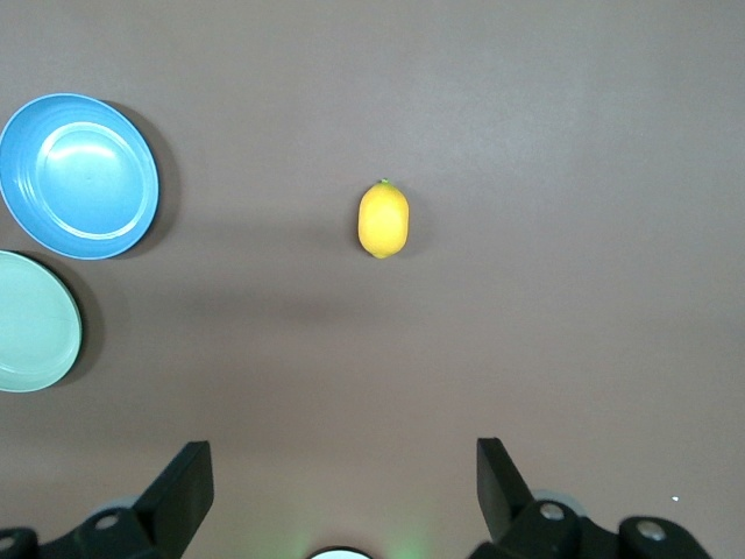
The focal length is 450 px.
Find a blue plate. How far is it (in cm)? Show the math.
Location: (78, 175)
Edges: (79, 96), (79, 257)
Span in pixels = 257 - 96 = 161 px
True span: about 19.6 cm
Depth = focal length * true span / span in pixels = 450 * 19.6 / 161 = 54.8 cm
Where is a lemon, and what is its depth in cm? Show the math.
Location: (384, 206)
Edges: (383, 179), (383, 257)
Span in pixels = 257 - 179 = 78 px
True span: about 9.3 cm
Depth = focal length * true span / span in pixels = 450 * 9.3 / 78 = 53.7 cm
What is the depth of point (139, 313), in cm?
60.7
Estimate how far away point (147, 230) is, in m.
0.574
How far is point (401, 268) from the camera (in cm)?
58.0
